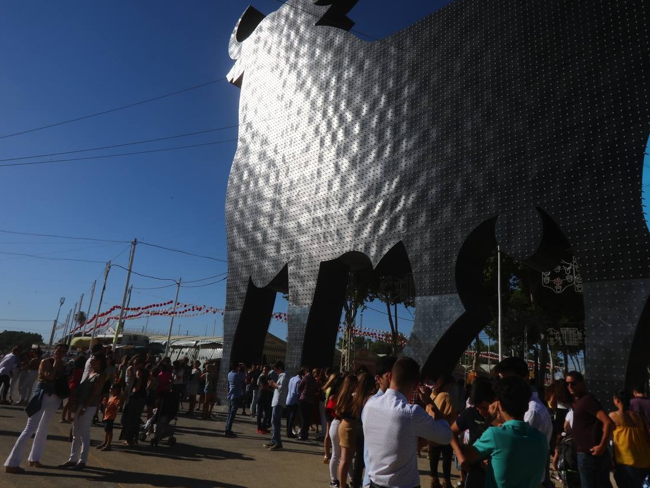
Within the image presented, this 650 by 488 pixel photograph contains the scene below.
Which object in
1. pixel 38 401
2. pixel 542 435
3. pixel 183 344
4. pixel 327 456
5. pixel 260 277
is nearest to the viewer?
pixel 542 435

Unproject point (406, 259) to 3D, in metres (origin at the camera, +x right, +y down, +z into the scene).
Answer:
(2.24, 0.41, 12.75)

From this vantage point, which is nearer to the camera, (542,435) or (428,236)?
(542,435)

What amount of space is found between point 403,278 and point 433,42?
37.5ft

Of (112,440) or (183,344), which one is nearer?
(112,440)

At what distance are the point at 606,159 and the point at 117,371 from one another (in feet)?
40.4

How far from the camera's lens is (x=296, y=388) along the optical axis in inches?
425

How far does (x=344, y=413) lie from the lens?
19.9 feet

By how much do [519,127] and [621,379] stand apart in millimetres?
5250

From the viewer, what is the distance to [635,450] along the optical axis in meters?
5.03

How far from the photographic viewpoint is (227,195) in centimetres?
1803

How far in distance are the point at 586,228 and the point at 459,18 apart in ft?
21.4

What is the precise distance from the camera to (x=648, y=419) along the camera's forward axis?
659 centimetres

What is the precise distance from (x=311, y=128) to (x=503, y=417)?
501 inches

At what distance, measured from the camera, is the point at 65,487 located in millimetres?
5538

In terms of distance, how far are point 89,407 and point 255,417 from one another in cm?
953

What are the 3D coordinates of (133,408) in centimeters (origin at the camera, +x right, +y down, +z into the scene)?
(-343, 296, 857)

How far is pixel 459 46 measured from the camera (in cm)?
1140

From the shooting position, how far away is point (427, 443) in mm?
5489

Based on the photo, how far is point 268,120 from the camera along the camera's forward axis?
16.8 m

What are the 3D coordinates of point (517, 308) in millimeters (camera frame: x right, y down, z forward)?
(11705, 3919, 28002)

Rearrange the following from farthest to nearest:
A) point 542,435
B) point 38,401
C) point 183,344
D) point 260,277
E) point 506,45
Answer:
point 183,344, point 260,277, point 506,45, point 38,401, point 542,435

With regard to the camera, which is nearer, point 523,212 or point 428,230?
point 523,212
